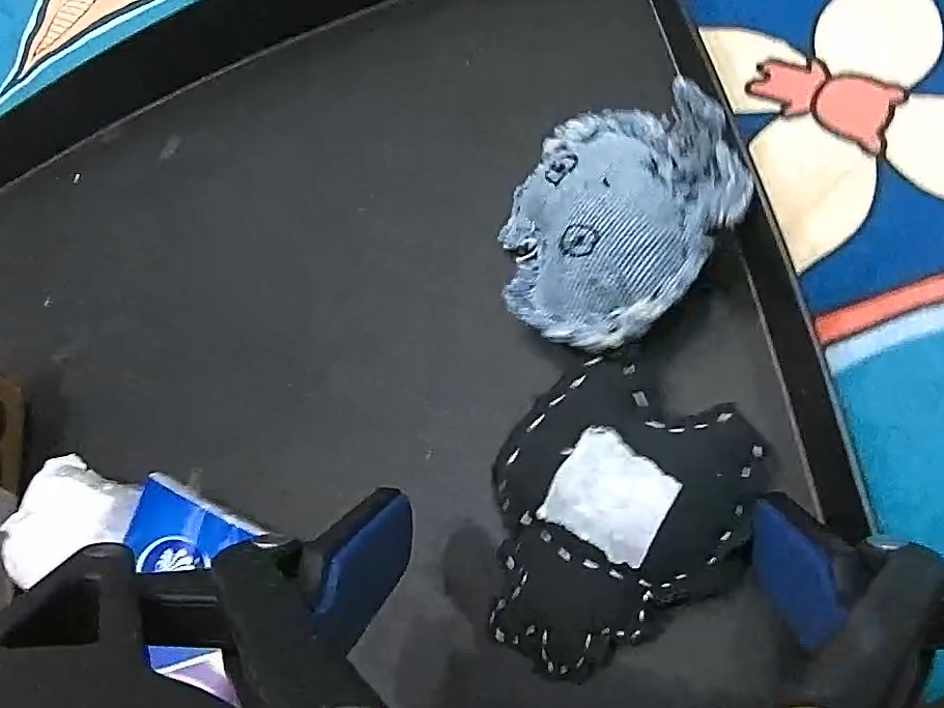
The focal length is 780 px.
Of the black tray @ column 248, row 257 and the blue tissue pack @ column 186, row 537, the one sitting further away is the black tray.
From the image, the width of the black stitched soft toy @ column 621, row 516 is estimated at 5.4 centimetres.
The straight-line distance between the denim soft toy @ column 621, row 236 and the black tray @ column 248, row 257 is 12.0 centimetres.
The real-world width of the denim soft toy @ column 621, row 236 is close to 6.5 centimetres.
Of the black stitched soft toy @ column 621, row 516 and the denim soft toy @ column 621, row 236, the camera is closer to the black stitched soft toy.
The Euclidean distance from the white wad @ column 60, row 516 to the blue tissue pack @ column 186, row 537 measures 4.3 centimetres.
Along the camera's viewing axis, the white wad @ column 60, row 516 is 16.2 centimetres out.
